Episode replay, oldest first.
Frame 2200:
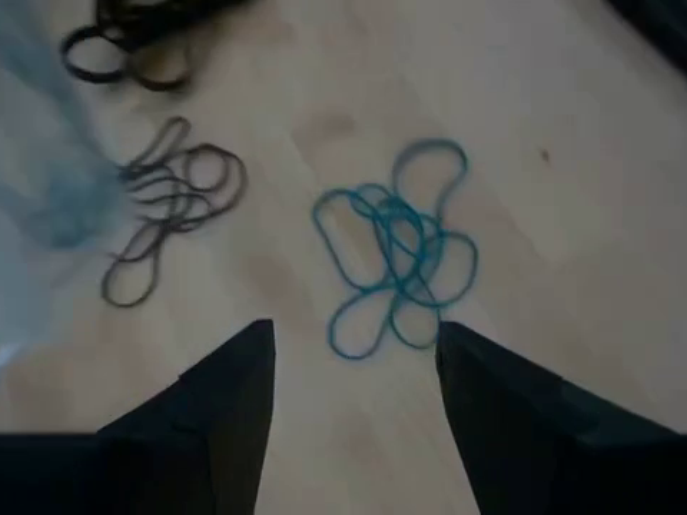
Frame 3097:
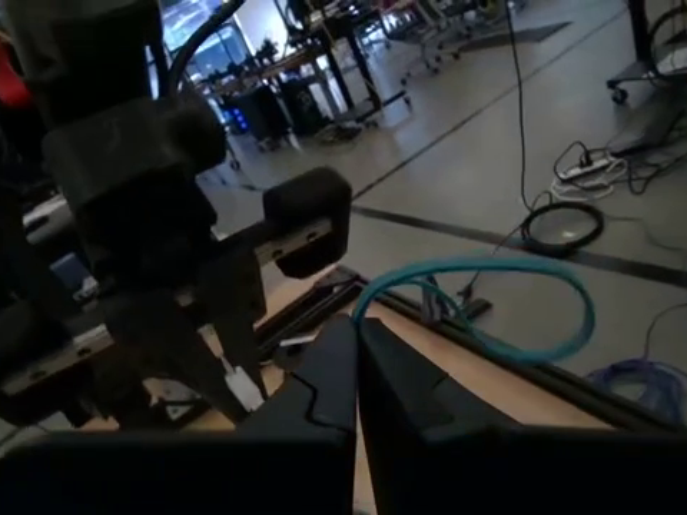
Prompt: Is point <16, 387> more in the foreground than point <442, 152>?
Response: yes

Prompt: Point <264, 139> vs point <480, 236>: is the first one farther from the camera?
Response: yes

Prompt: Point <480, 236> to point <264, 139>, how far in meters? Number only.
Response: 3.276

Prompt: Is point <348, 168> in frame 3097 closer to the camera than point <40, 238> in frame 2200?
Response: no

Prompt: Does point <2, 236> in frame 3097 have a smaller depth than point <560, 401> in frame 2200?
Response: no

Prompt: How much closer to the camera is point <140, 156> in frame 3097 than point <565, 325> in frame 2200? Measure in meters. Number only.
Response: 0.087

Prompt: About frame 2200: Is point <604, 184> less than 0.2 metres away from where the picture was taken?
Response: no

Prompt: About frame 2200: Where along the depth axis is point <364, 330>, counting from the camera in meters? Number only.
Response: 0.273

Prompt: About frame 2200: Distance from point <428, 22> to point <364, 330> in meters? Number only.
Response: 0.217

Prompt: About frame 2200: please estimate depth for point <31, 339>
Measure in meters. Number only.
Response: 0.309

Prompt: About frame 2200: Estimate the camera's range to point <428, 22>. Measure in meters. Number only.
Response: 0.326

